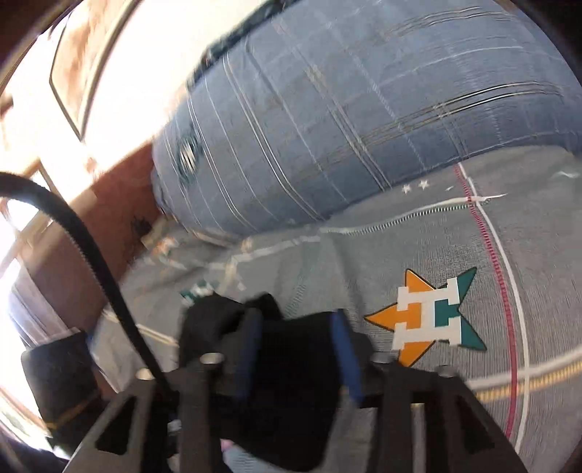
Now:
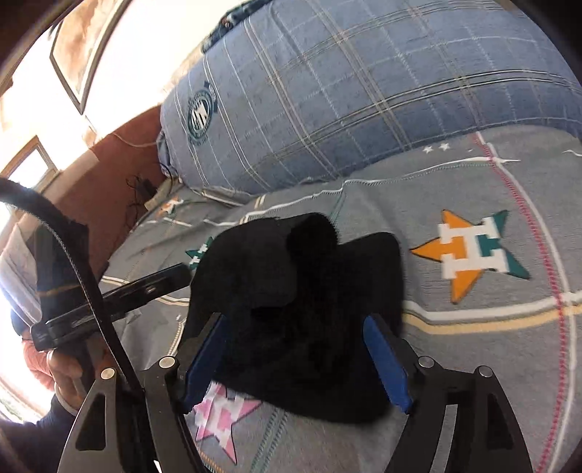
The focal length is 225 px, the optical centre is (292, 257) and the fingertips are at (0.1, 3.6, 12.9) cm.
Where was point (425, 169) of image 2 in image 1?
[399, 216]
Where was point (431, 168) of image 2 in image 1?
[406, 214]
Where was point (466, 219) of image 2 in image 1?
[428, 281]
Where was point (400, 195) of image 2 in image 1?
[368, 249]
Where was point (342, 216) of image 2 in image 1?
[312, 272]
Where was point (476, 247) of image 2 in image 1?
[433, 315]
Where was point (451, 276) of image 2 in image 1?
[400, 348]
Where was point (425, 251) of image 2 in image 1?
[380, 319]
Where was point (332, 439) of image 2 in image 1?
out of view
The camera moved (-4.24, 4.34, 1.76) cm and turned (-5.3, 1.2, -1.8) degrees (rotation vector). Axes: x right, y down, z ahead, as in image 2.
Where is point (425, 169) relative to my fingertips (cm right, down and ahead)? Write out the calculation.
Match in image 1: (399, 216)
Lens distortion: too large to triangulate
Depth ≈ 24.4 cm
Right of the camera ≈ 17.7 cm
Down from the camera ≈ -11.7 cm
From the fingertips = (right, down, depth) − fingertips = (17.7, -11.7, 24.4) − (0.1, 3.6, 12.9) = (17.6, -15.3, 11.5) cm
Would the fingertips close on that exact spot? no
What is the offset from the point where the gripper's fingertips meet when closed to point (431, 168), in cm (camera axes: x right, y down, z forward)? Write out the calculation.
Match in image 1: (406, 214)
Lens distortion: too large to triangulate
Depth ≈ 23.8 cm
Right of the camera ≈ 18.5 cm
Down from the camera ≈ -11.9 cm
From the fingertips = (right, down, depth) − fingertips = (18.5, -11.9, 23.8) − (0.1, 3.6, 12.9) = (18.4, -15.5, 10.9) cm
Would the fingertips close on that exact spot? no
